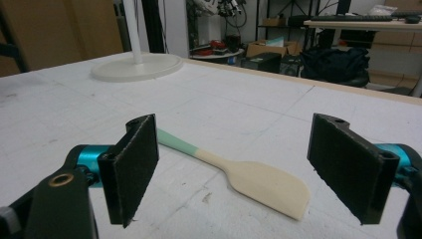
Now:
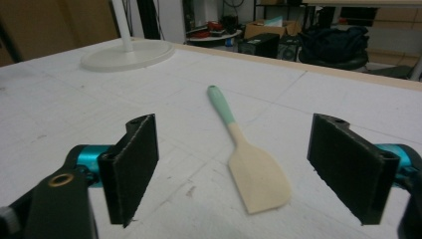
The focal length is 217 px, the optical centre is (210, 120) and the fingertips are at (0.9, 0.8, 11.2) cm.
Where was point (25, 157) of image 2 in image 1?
[36, 160]
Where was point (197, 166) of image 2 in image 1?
[212, 173]
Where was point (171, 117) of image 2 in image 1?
[182, 125]
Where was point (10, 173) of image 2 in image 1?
[21, 175]
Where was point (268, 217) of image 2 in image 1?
[288, 225]
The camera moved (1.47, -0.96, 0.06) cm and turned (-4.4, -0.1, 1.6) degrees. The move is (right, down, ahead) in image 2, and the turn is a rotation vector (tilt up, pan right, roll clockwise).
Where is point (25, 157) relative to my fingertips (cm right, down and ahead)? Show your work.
Match in image 1: (36, 160)
Lens distortion: small
With the camera's turn undone = (36, 160) rotated by (4.4, 0.1, -1.6) degrees = (40, 148)
Shift in x = 40 - 25 = 15 px
Pixels from centre = 40 - 210 = -170 px
Depth = (focal length * move right - pixels from centre * move ahead) / shift = (217 * 1.47 - (-170) * 0.06) / 15 = (318.99 - (-10.2)) / 15 = 329.19 / 15 = 21.9 cm
Right of the camera ~ -18.9 cm
Down from the camera ~ 3.9 cm
From the fingertips = (right, down, depth) - fingertips = (-18.9, 3.9, 21.9) - (0.9, 0.8, 11.2) = (-19.8, 3.1, 10.7) cm
Between the fingers? no
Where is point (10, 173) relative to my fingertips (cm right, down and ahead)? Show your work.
Match in image 1: (21, 175)
Lens distortion: small
With the camera's turn undone = (21, 175) rotated by (4.4, 0.1, -1.6) degrees = (26, 163)
Shift in x = 26 - 10 = 16 px
Pixels from centre = 26 - 210 = -184 px
Depth = (focal length * move right - pixels from centre * move ahead) / shift = (217 * 1.47 - (-184) * 0.06) / 16 = (318.99 - (-11.04)) / 16 = 330.03 / 16 = 20.6 cm
Right of the camera ~ -19.2 cm
Down from the camera ~ 5.2 cm
From the fingertips = (right, down, depth) - fingertips = (-19.2, 5.2, 20.6) - (0.9, 0.8, 11.2) = (-20.1, 4.4, 9.4) cm
Between the fingers? no
